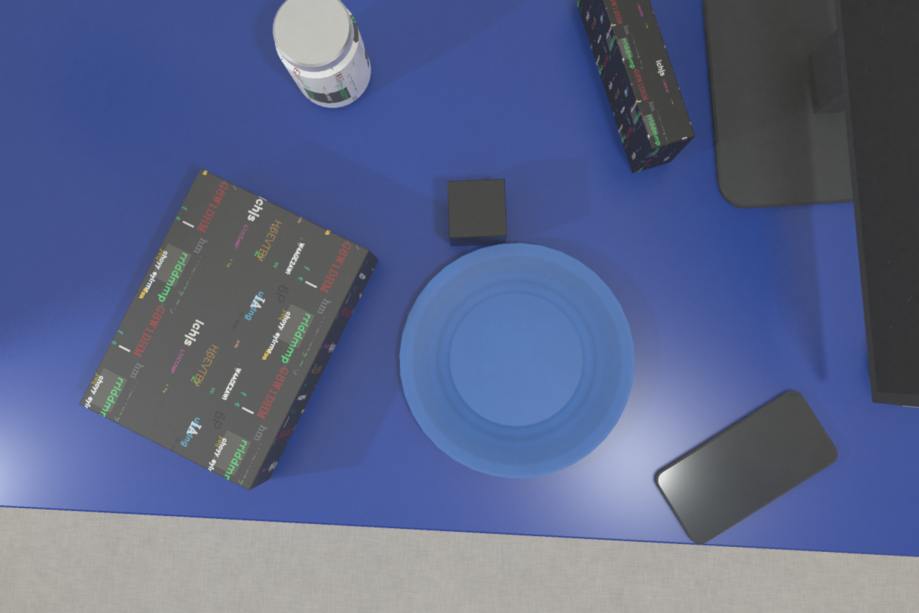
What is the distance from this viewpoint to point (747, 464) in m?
0.728

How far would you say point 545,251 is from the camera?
73.8cm

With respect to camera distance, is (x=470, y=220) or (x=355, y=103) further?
(x=355, y=103)

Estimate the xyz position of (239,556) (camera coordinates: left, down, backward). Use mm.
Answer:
(451, 513, -1669)

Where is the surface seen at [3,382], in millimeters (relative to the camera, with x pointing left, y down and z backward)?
(424, 70, -757)

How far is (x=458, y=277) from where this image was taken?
2.429ft

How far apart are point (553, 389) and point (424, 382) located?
118mm

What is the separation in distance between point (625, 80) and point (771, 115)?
0.160 m

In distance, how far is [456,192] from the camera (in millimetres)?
709

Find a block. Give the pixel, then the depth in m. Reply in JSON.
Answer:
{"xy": [477, 212], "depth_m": 0.707}

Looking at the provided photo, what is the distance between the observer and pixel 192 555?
1671 millimetres

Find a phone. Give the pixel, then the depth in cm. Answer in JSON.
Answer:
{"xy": [746, 466], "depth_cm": 72.8}

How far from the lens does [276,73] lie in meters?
0.772

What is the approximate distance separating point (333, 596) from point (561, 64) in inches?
49.66

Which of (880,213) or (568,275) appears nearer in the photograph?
(880,213)

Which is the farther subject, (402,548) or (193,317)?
(402,548)

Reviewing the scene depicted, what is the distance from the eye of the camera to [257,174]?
76.5 centimetres

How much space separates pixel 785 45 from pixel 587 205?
23.5cm

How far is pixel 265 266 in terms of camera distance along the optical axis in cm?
69.1
